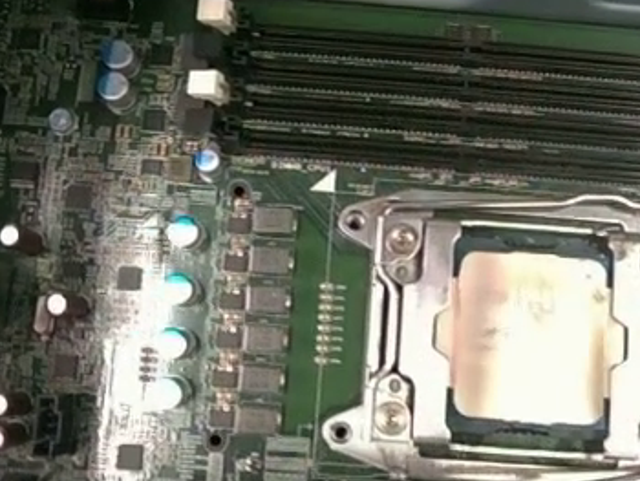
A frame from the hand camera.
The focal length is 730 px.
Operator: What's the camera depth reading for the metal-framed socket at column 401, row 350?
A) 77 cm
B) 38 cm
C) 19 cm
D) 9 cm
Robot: C) 19 cm
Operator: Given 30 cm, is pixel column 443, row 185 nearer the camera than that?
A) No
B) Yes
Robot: B) Yes
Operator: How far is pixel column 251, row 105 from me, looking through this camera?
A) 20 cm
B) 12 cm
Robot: A) 20 cm
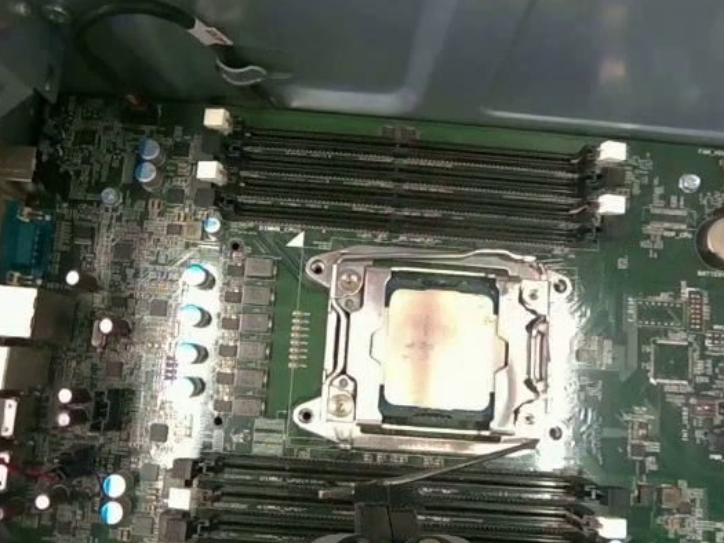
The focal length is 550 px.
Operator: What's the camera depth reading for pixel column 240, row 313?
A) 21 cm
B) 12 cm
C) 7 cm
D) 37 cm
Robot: A) 21 cm
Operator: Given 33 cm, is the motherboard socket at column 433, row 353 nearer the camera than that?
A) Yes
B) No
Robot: A) Yes
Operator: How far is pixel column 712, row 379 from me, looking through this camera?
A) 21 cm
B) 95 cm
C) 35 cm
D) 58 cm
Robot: A) 21 cm
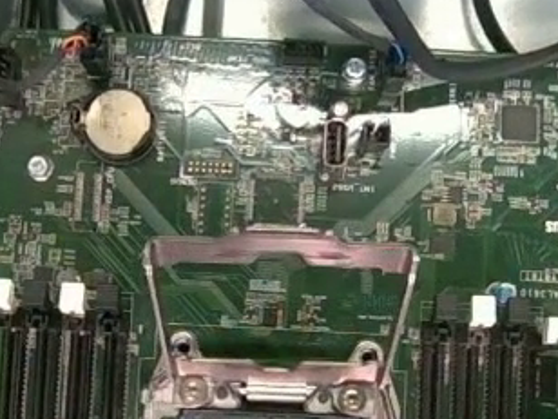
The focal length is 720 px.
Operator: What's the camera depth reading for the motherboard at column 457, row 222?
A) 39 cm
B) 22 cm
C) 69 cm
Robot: B) 22 cm
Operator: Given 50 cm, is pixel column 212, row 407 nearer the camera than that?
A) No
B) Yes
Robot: B) Yes
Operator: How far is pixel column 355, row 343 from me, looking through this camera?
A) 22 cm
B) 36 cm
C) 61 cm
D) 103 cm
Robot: A) 22 cm
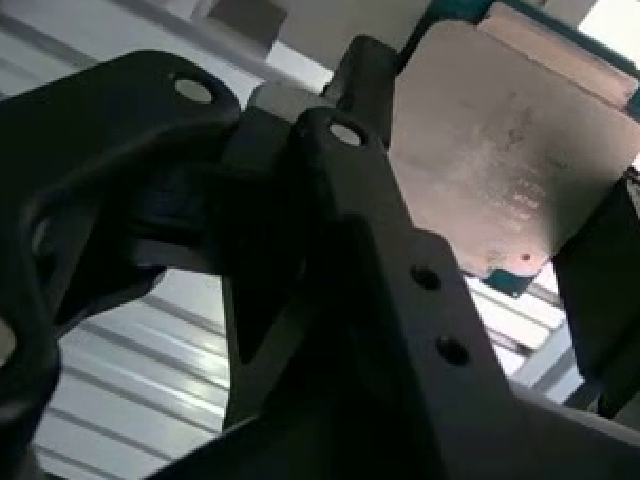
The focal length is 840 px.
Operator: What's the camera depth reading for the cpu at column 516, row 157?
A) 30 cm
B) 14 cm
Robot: B) 14 cm
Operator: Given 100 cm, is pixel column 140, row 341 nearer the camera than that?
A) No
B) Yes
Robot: B) Yes
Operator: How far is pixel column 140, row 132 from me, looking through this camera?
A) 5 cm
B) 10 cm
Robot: B) 10 cm
